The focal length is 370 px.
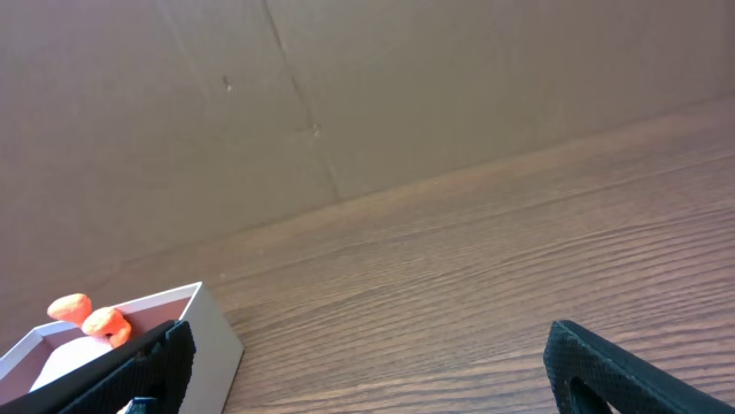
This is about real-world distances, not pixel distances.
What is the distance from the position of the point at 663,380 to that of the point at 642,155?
0.52 metres

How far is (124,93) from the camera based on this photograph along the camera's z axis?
0.56m

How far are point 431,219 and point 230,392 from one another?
0.31m

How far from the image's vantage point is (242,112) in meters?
0.57

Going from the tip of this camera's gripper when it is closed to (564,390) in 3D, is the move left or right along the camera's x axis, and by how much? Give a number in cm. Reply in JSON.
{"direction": "right", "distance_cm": 4.7}

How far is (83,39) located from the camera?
1.742 ft

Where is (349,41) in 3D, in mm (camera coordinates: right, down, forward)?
(-21, -232, 528)

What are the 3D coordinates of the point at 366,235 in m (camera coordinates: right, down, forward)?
(0.004, 0.041, 0.515)

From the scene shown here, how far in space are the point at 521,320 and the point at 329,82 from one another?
412 mm

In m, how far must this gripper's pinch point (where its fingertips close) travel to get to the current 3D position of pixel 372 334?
0.27

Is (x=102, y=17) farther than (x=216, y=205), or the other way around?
(x=216, y=205)

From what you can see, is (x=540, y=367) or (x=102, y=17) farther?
(x=102, y=17)

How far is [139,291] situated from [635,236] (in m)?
0.67

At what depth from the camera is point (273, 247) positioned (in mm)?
571

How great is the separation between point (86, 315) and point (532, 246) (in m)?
0.44

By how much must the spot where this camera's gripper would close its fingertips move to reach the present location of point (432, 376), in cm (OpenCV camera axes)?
(5.4, 10.0, 19.8)

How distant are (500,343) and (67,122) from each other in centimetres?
69.1

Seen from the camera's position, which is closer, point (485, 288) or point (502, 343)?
point (502, 343)

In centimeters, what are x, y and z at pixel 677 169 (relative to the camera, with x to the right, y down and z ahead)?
(36.2, -4.1, 42.7)

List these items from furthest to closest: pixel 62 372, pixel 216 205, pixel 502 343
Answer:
pixel 216 205
pixel 62 372
pixel 502 343

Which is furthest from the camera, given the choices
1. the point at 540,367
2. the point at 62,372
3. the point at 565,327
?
the point at 62,372

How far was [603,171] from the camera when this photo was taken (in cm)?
47.1

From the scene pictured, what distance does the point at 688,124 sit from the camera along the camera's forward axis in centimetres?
50.6

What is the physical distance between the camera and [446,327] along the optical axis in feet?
1.09

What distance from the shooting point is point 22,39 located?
1.746 ft

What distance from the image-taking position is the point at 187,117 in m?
0.58

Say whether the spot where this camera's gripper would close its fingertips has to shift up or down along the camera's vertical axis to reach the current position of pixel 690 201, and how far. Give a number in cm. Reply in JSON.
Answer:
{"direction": "up", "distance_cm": 3.9}
